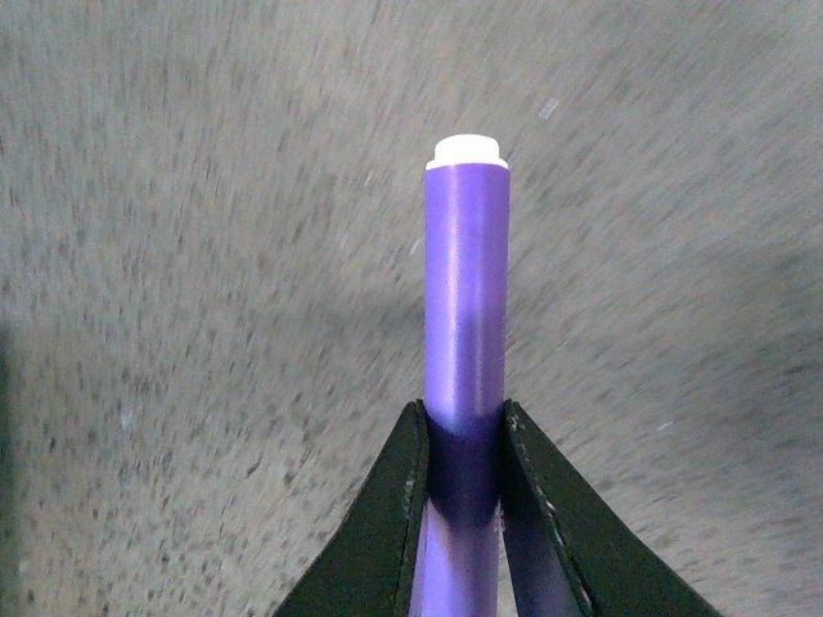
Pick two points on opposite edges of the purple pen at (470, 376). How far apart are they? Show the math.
Physical size ≈ 1.4 cm
Edge pixels: (425, 375), (503, 377)
Size in the image = √((503 − 425)² + (377 − 375)²) = 78 px
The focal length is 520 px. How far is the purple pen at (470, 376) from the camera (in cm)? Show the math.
Depth = focal length × physical size ÷ size in the image = 520 × 1.4 ÷ 78 = 9.3 cm
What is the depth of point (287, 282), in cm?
19.9
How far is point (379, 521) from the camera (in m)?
0.068
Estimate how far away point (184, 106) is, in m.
0.219
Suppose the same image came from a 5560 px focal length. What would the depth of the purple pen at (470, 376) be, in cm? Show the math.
Depth = focal length × physical size ÷ size in the image = 5560 × 1.4 ÷ 78 = 99.8 cm
